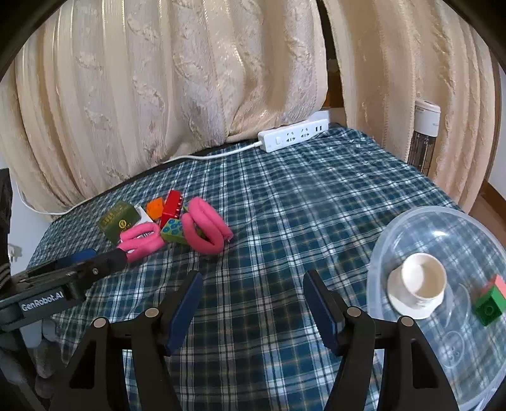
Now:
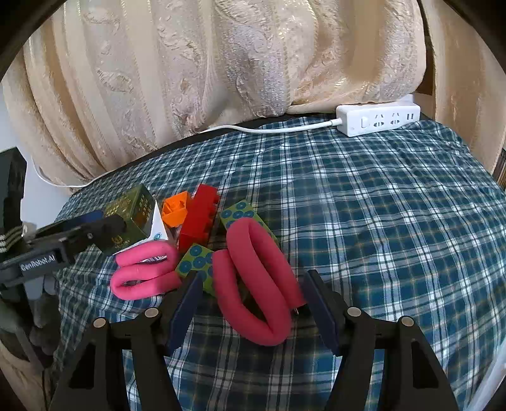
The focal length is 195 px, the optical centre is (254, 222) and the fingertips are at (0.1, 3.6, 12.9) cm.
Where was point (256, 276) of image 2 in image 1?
[204, 223]
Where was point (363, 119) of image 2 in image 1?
[277, 138]
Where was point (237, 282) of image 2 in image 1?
[195, 228]
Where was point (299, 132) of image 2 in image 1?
[233, 154]
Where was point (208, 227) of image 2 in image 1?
[177, 212]
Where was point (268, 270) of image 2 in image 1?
[211, 219]
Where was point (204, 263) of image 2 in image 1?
[177, 226]
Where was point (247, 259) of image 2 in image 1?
[199, 216]
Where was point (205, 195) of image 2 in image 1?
[174, 195]
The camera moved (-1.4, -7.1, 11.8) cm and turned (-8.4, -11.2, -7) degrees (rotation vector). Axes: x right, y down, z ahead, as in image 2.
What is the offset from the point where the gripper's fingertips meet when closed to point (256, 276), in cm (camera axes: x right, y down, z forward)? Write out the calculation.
Same point in image 1: (204, 223)
Lens distortion: small
With the camera's turn undone = (204, 223) rotated by (8.4, 11.2, 7) degrees = (245, 191)
Shift in y = 191 − 276 = -85 px
Pixels from centre = 191 − 222 = -31 px
Depth = (focal length × move down − pixels from centre × move ahead) / shift = (195 × (-7.1) − (-31) × 11.8) / (-85) = (-1384.5 − (-365.8)) / (-85) = -1018.7 / (-85) = 12.0 cm
Right of the camera = (x − centre x) × depth / focal length = (256 − 254) × 12.0 / 195 = 0.1 cm
Down from the camera = (y − centre y) × depth / focal length = (276 − 222) × 12.0 / 195 = 3.3 cm
Offset = (right, down, depth) − fingertips = (0.1, 3.3, 12.0) − (0.1, 3.6, 12.9) = (0.0, -0.3, -0.9) cm
Between the fingers? yes
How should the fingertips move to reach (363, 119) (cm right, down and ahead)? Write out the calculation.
Same point in image 1: (277, 138)
Lens distortion: too large to triangulate
Depth ≈ 22.7 cm
Right of the camera ≈ 16.2 cm
Down from the camera ≈ -15.3 cm
Offset = (right, down, depth) − fingertips = (16.2, -15.3, 22.7) − (0.1, 3.6, 12.9) = (16.1, -18.9, 9.8) cm
Between the fingers? no
